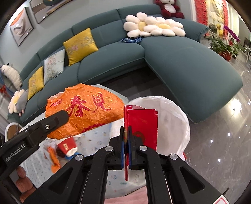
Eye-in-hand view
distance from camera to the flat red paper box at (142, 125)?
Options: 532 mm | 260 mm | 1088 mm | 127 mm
127 mm
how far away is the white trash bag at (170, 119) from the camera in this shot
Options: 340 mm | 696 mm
340 mm
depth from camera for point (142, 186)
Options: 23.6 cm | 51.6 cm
23.6 cm
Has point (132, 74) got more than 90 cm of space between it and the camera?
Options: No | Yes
Yes
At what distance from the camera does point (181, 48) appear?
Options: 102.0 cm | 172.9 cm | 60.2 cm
60.2 cm
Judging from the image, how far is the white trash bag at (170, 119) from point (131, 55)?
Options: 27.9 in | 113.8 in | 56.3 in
27.9 in
